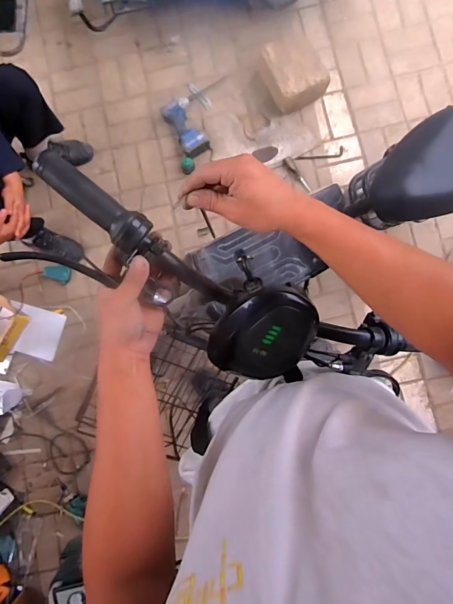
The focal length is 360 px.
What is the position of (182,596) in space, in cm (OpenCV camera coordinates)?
(-3.1, 20.0, 25.3)

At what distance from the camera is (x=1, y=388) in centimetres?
137.4

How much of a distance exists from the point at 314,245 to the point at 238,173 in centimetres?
10.7

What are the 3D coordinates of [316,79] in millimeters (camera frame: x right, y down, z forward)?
(313, -785, 1239)

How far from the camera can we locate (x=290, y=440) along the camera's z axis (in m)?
0.340

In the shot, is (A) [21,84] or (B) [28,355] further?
(B) [28,355]

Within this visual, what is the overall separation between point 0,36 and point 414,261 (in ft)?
5.465

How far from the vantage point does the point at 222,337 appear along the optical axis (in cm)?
45.4

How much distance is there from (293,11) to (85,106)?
3.045ft

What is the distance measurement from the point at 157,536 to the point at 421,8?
190.2cm

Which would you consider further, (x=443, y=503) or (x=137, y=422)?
(x=137, y=422)

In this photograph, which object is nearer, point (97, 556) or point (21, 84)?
point (97, 556)

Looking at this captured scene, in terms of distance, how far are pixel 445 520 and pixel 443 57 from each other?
1.740 metres

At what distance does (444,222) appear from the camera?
135.7 cm

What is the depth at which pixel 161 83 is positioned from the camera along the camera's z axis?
140.5 centimetres

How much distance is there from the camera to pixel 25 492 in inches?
54.35

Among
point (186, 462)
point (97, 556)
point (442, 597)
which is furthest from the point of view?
point (186, 462)

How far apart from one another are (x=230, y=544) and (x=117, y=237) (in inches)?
11.73

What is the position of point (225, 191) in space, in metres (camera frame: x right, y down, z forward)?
(-0.002, -0.118, 0.374)

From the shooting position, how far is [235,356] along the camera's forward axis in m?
0.466

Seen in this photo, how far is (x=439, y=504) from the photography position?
0.222m

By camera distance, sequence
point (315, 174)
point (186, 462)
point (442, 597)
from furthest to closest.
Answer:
point (315, 174) → point (186, 462) → point (442, 597)

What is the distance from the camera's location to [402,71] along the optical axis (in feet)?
4.454
